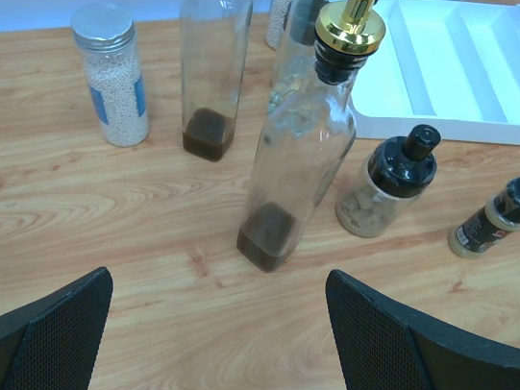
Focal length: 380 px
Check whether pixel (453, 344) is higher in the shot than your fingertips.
No.
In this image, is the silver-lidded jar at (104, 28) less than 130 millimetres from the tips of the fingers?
No.
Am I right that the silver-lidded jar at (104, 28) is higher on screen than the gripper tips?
Yes.
